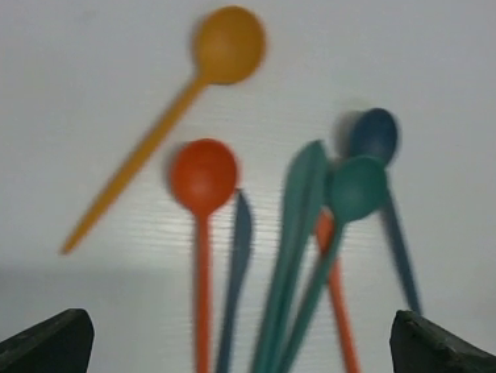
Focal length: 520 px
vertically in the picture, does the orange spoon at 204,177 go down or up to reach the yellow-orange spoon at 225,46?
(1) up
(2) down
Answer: 1
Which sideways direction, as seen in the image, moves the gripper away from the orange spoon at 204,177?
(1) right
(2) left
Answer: 1
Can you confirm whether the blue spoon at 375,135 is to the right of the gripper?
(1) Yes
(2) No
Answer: 1
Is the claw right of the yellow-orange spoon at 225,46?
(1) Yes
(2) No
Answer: 1
